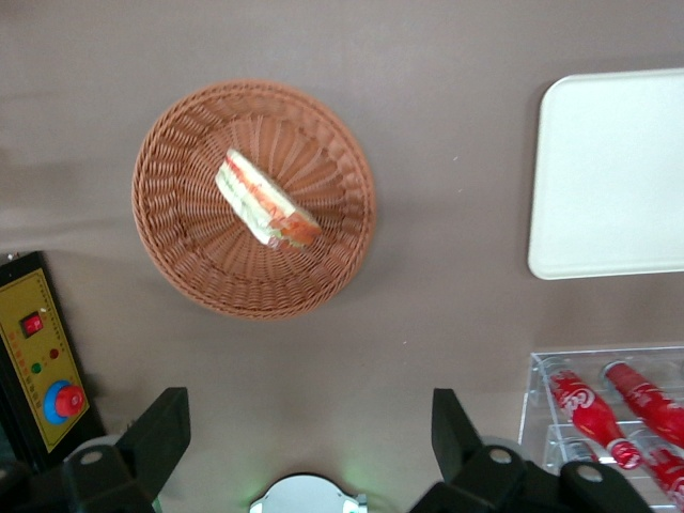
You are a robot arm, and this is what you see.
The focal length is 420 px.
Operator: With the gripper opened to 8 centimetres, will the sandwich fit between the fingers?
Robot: yes
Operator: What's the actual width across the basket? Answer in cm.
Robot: 28.8 centimetres or so.
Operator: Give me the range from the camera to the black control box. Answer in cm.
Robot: It's roughly 54.9 centimetres from the lens.
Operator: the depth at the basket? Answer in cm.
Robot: Looks like 54.4 centimetres.
